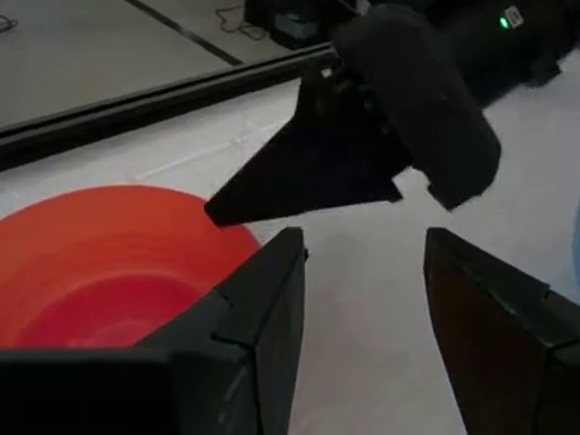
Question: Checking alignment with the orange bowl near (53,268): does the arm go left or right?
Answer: left

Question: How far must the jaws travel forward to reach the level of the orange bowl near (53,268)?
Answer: 8.6 cm

